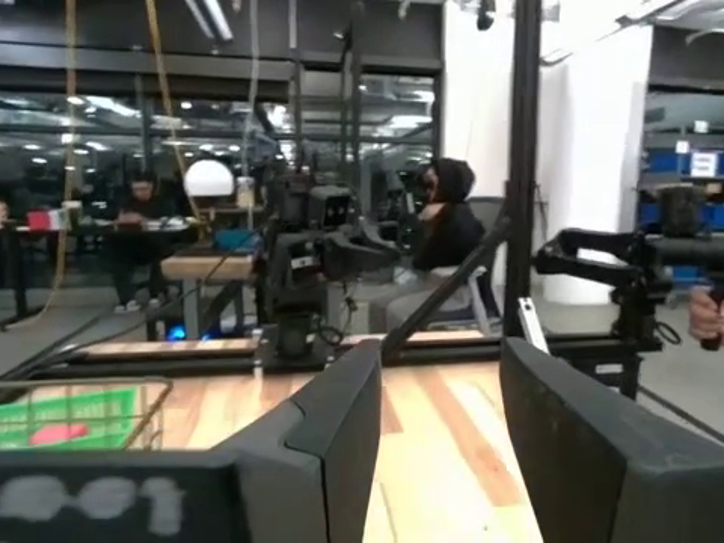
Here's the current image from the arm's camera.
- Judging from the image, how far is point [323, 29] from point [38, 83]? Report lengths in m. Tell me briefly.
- Just about 2.4 m.
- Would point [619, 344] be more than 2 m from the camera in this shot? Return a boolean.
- False
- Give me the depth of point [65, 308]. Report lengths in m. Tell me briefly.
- That's 4.5 m.
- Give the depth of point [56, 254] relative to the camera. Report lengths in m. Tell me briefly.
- Around 4.4 m.
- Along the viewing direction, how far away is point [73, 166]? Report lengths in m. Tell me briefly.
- About 4.3 m from the camera.
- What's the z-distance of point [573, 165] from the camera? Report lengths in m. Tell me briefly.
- I'd say 4.0 m.
